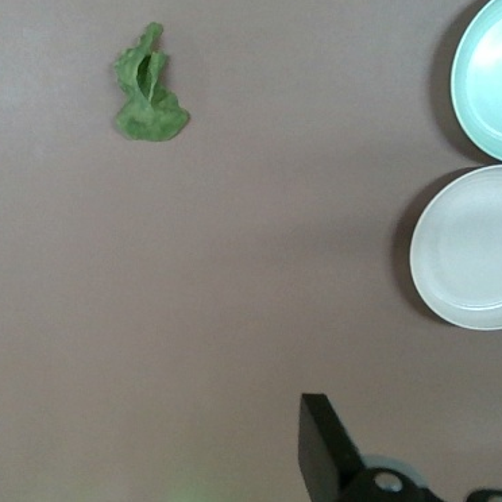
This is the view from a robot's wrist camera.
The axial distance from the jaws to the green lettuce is 410 millimeters.
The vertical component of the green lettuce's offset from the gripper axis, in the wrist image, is 141 millimeters up.
